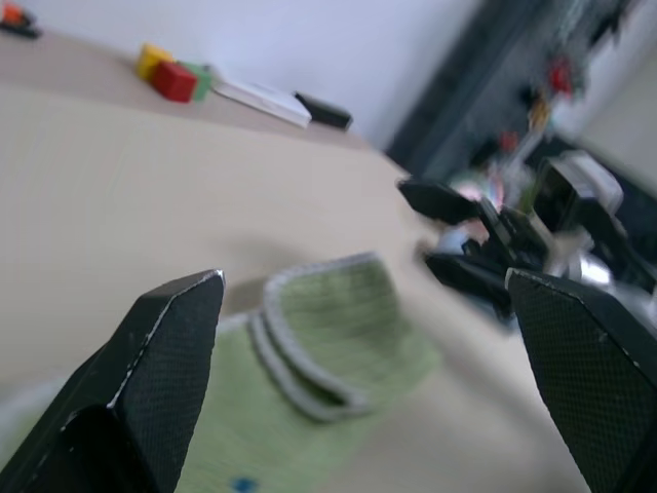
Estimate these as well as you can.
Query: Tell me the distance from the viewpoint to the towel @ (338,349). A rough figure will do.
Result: Around 0.29 m.
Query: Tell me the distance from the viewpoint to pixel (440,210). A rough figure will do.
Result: Around 0.32 m.
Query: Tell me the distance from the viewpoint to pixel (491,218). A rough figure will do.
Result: Around 0.31 m.
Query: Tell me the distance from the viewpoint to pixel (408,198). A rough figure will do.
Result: Around 0.31 m.
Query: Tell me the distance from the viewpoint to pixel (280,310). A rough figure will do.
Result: Around 0.28 m.
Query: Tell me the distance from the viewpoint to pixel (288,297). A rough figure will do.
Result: Around 0.29 m.
